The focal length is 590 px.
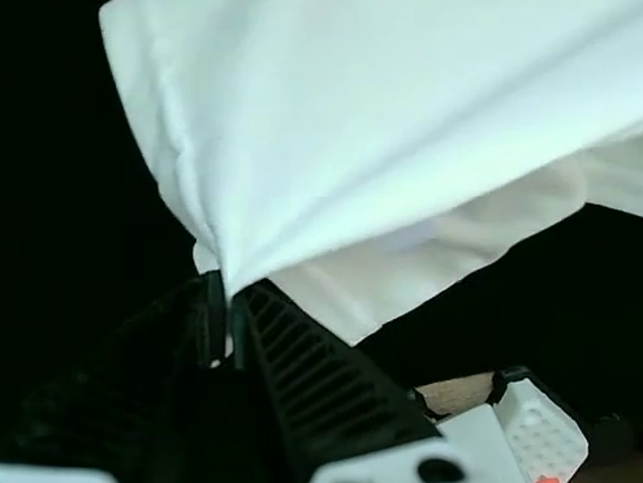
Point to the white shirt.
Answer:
(395, 126)

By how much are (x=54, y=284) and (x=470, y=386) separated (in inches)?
7.09

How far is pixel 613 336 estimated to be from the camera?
0.246 metres

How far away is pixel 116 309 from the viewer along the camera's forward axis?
24.8 centimetres

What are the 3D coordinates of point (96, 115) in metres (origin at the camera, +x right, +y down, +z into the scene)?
(-0.086, -0.048, 0.221)

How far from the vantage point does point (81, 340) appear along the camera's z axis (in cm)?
25.3

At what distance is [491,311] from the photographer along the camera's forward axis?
0.243 metres

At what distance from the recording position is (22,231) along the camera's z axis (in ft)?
0.774

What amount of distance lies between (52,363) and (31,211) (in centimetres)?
7.0

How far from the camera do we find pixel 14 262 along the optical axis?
0.240 metres

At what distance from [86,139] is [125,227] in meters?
0.038

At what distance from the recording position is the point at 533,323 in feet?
0.801

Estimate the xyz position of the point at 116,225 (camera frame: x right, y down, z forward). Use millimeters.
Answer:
(-84, -6, 236)

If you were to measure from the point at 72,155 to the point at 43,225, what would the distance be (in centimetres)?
3.3

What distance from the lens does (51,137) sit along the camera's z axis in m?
0.225
